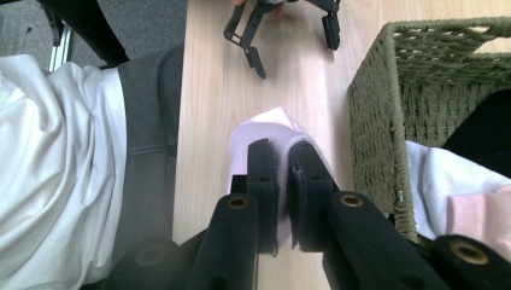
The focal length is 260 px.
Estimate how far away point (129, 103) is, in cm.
41.6
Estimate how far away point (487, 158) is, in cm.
25.2
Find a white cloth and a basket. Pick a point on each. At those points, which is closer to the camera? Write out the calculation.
White cloth: pixel (446, 175), depth ~ 24.3 cm
Basket: pixel (423, 82), depth ~ 29.5 cm
Compare the depths: 24.3 < 29.5
Closer: white cloth
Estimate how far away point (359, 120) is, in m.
0.272
